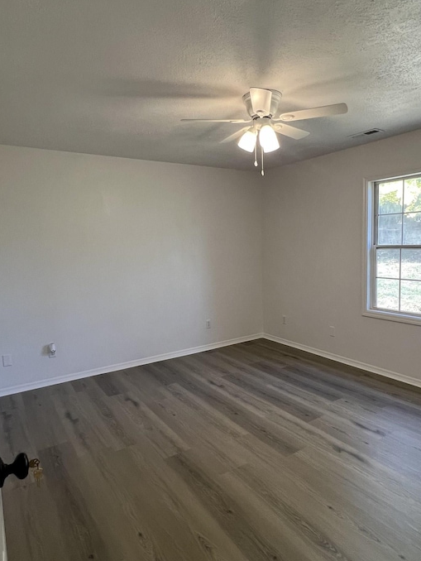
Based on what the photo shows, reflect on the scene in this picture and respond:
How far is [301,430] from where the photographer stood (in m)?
2.85

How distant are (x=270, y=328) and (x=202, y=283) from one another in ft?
4.58

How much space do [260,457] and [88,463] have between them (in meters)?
1.25

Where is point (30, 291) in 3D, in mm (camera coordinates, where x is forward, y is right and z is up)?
(3791, -1959, -120)

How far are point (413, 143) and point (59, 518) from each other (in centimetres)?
426

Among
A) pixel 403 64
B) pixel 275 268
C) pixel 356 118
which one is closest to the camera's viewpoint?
pixel 403 64

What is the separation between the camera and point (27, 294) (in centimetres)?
378

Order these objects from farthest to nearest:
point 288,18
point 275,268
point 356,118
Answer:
1. point 275,268
2. point 356,118
3. point 288,18

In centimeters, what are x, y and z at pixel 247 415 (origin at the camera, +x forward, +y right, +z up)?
(313, 34, -122)

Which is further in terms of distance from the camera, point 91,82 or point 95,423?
point 95,423

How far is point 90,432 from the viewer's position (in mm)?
2945

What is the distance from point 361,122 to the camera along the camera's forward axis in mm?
3105

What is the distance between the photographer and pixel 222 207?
5.02 metres

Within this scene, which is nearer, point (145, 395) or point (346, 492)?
point (346, 492)

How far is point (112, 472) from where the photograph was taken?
7.93ft

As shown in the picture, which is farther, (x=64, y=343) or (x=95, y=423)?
(x=64, y=343)

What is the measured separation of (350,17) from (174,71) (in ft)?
3.31

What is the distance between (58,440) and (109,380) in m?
1.20

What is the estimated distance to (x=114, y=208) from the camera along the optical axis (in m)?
4.20

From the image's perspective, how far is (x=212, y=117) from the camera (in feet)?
9.69

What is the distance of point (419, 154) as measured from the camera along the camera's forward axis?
11.2 feet

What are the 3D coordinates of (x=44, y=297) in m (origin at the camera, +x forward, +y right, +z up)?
(3.87, -1.85, -0.19)

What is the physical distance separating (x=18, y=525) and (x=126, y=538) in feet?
2.11
